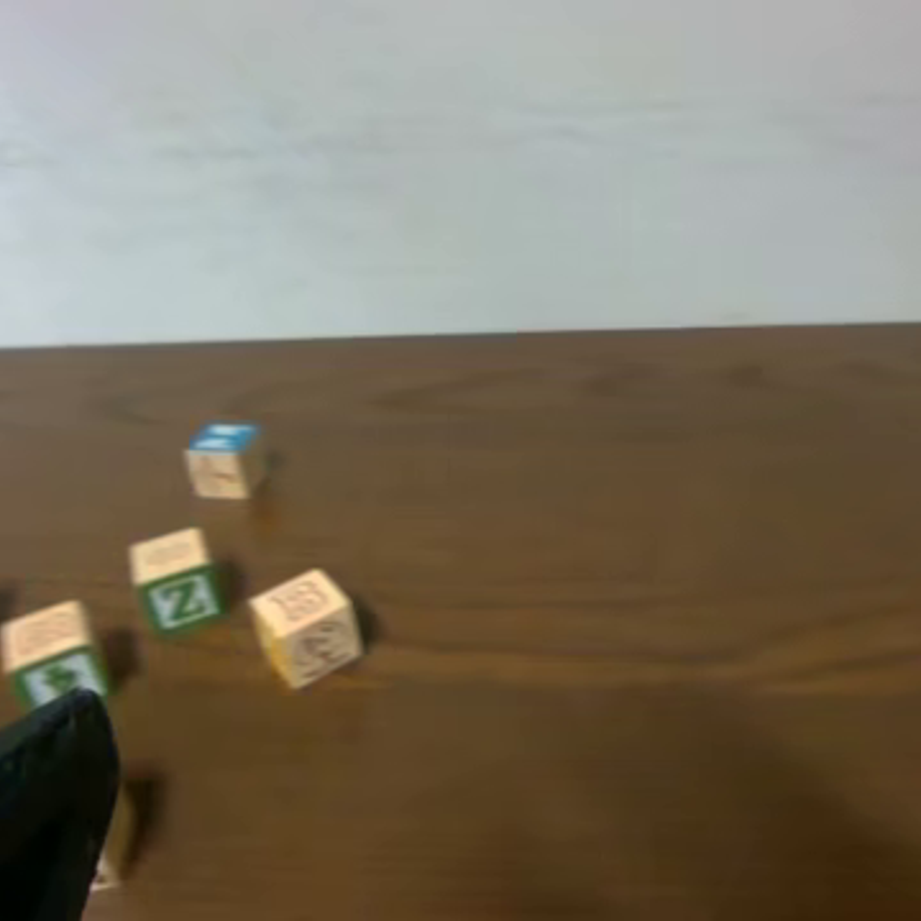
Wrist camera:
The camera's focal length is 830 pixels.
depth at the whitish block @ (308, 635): 319 mm.
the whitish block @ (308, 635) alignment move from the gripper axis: Left by 78 mm / down by 124 mm.
